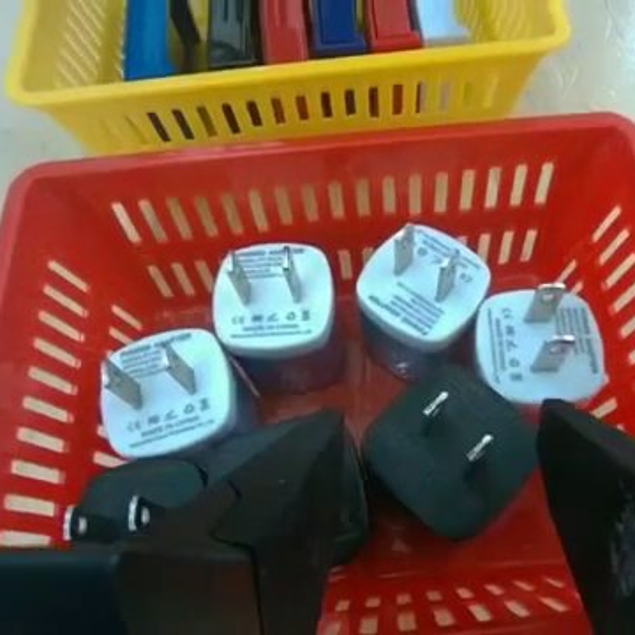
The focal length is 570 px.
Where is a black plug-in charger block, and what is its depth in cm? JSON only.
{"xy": [448, 440], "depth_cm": 12.2}
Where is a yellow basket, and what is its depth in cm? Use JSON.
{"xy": [429, 87], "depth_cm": 16.1}
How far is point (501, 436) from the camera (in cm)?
12.3
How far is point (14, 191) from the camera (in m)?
0.133
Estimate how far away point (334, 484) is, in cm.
9.1
